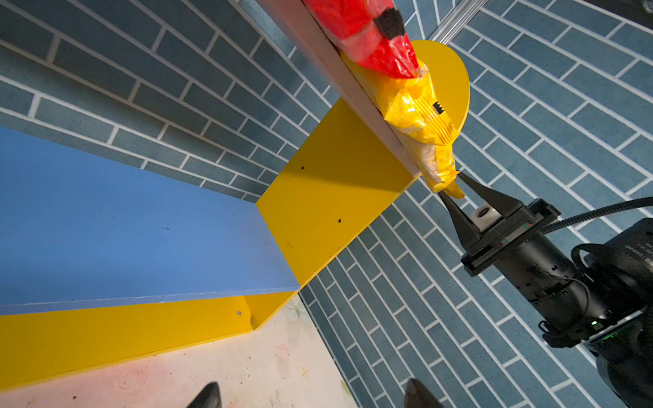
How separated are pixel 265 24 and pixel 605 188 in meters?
0.64

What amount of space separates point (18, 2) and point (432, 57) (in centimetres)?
49.7

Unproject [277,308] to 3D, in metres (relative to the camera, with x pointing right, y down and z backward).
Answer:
(-0.095, 0.188, -0.485)

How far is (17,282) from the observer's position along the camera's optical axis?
0.18m

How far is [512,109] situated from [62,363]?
2.732 ft

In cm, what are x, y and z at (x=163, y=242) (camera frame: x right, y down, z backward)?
(-19.9, 4.5, -30.9)

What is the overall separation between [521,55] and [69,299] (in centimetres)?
82.4

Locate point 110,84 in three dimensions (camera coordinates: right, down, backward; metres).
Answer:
(-0.312, -0.159, -0.388)

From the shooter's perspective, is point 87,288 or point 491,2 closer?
point 87,288

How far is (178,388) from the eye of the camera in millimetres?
333

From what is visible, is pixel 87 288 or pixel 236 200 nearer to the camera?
pixel 87 288

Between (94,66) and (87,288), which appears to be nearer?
(87,288)

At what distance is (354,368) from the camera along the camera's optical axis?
662 mm

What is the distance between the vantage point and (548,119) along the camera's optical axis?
571mm

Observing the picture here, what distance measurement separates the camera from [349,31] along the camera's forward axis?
0.13 metres

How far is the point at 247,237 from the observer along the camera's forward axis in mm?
448

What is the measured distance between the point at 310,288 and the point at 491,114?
599 mm

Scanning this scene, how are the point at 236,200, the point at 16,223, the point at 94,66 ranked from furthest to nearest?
1. the point at 236,200
2. the point at 94,66
3. the point at 16,223

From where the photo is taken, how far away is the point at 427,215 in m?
0.65

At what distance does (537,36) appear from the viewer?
0.61 meters

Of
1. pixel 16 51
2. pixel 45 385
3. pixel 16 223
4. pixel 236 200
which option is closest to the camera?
pixel 16 223

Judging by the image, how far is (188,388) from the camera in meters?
0.34

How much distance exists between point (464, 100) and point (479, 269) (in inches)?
8.60
